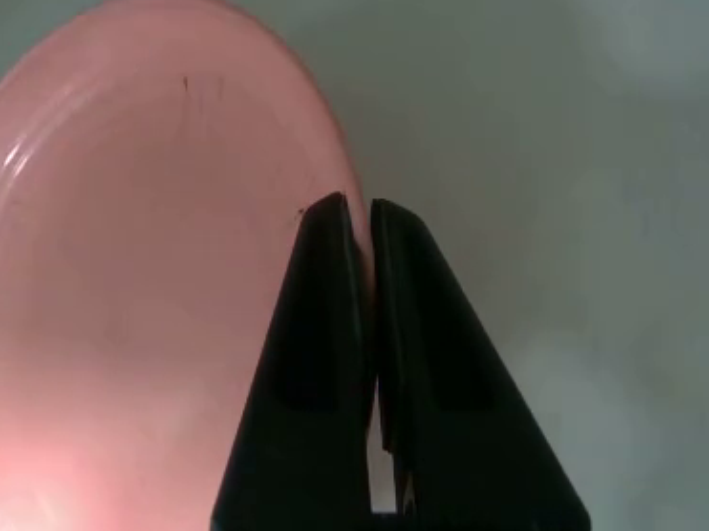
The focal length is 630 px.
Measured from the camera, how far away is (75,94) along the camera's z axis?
0.17 m

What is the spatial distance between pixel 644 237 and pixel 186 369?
0.12 m

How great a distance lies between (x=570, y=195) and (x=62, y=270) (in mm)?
147

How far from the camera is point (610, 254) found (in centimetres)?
16.3

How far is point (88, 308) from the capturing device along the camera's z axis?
0.576ft

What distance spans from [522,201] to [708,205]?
0.150 ft

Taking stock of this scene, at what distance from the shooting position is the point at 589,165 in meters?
0.18

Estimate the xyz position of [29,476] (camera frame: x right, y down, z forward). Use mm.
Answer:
(-93, 60, 174)

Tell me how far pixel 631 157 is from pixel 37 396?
0.602ft

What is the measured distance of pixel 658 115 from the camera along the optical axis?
0.18 metres

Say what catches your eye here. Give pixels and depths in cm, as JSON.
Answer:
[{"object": "plate", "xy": [106, 256], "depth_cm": 17.3}]

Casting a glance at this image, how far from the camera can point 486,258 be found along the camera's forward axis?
0.544 feet

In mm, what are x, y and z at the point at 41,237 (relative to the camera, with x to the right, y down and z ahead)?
(-94, -8, 180)

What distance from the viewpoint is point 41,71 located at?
17.1 cm

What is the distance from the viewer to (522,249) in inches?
6.57
